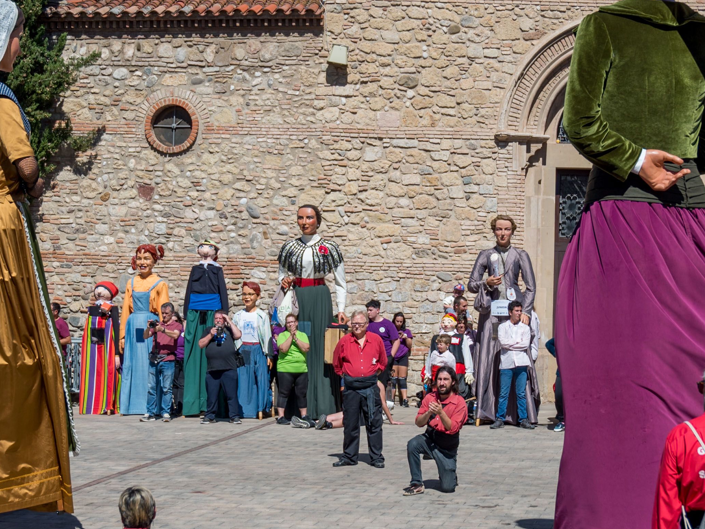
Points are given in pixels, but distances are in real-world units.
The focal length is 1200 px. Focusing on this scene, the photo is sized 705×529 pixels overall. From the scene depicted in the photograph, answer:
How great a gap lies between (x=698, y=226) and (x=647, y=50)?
833 mm

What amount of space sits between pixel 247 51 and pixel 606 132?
12.8 metres

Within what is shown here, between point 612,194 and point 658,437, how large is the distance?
3.66ft

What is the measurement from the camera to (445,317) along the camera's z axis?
1553 cm

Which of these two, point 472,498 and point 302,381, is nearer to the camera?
point 472,498

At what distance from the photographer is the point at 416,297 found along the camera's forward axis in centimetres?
1733

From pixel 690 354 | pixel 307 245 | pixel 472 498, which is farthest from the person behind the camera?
pixel 307 245

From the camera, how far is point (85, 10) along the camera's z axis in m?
17.6

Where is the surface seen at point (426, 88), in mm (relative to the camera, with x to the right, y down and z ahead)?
(1082, -2557, 17435)

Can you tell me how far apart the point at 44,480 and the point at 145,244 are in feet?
32.1

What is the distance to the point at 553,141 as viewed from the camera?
57.8 feet

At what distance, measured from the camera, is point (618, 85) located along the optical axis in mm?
5392

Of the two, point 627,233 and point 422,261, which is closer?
point 627,233

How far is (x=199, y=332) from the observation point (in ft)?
47.6

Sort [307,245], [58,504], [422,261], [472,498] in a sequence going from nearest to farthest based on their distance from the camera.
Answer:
[58,504] → [472,498] → [307,245] → [422,261]

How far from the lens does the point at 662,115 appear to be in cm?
540

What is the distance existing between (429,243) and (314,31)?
11.5 feet

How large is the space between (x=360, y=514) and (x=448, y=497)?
2.91 ft

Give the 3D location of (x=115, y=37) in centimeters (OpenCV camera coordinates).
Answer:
(-351, -336, 1775)

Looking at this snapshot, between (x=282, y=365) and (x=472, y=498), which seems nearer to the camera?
(x=472, y=498)

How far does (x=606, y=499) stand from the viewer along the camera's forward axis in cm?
498

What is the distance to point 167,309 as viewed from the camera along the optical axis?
1428 centimetres

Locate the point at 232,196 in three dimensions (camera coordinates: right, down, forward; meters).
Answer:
(-1.75, -0.98, 17.46)
